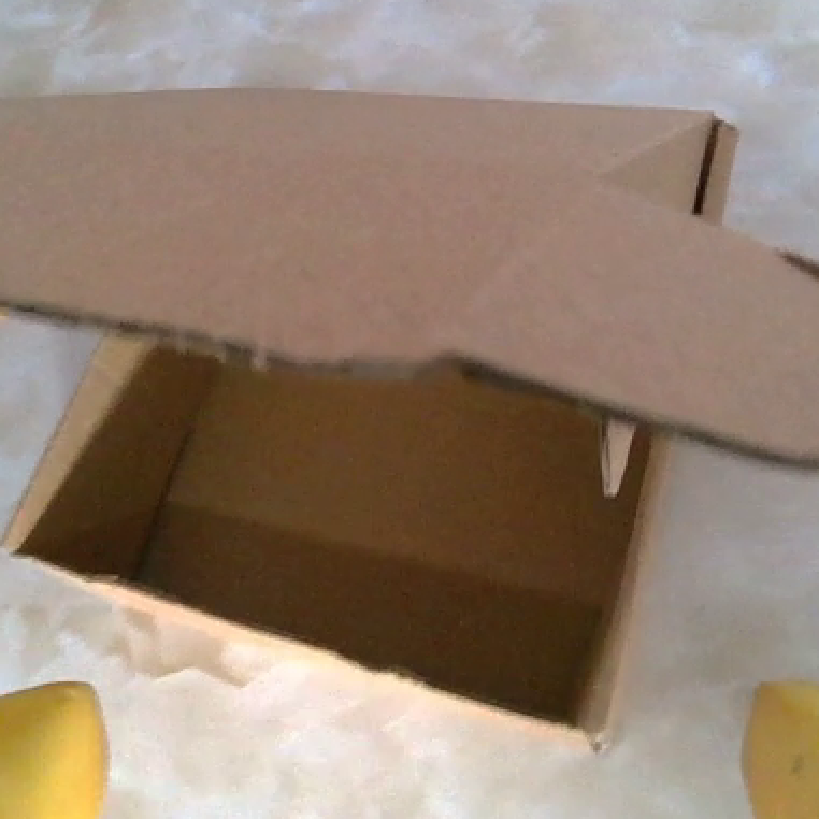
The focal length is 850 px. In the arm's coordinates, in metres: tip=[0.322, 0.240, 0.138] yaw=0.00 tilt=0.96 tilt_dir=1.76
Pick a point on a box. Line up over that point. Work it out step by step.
Box: pixel (437, 506)
Where the gripper would land: (561, 794)
Offset right in the image ≈ -0.029 m
Offset up in the image ≈ 0.076 m
Image right, in the arm's axes = (cos(yaw), sin(yaw)) = (cos(0.00), sin(0.00)) = (1.000, 0.000)
Image up, in the arm's axes = (-sin(yaw), cos(yaw)) = (0.000, 1.000)
Move = offset right · image right + offset up · image up = -0.029 · (1.000, 0.000) + 0.076 · (0.000, 1.000) = (-0.029, 0.076) m
New position = tip + move = (0.322, 0.240) + (-0.029, 0.076) = (0.293, 0.316) m
Length of the move = √((-0.029)² + 0.076²) = 0.081 m
Lined up to begin with (within 0.02 m)? 0.081 ≥ 0.02, so no
